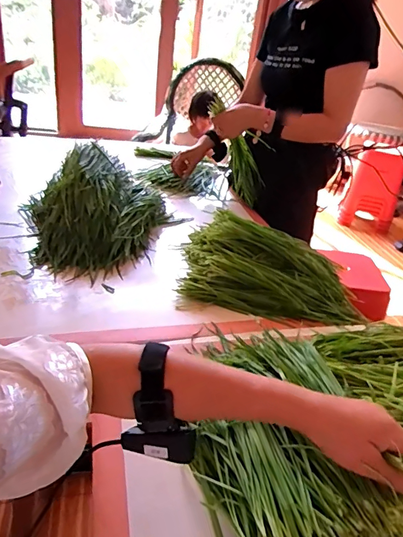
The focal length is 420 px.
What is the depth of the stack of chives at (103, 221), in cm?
91.2
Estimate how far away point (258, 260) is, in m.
0.75
